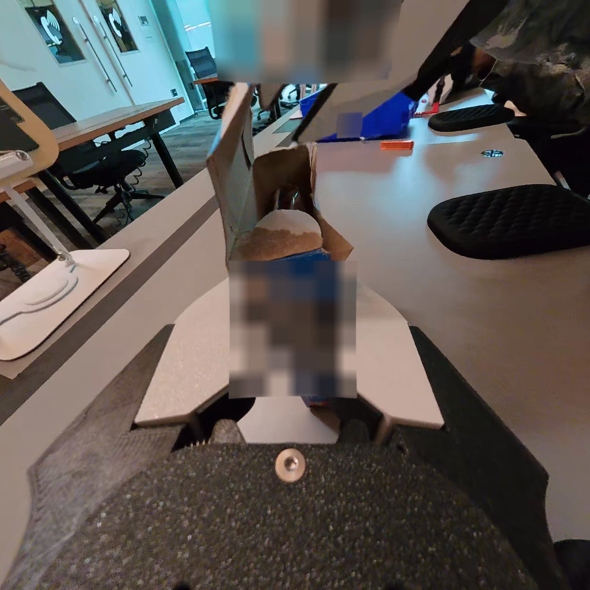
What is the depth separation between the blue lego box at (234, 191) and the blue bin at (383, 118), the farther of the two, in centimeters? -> Roughly 53.6cm farther from the camera.
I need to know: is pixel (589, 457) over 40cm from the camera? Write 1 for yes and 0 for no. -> 0
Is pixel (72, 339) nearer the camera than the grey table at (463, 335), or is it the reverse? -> I'd say the grey table at (463, 335).
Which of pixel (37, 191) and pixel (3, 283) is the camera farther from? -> Looks like pixel (3, 283).
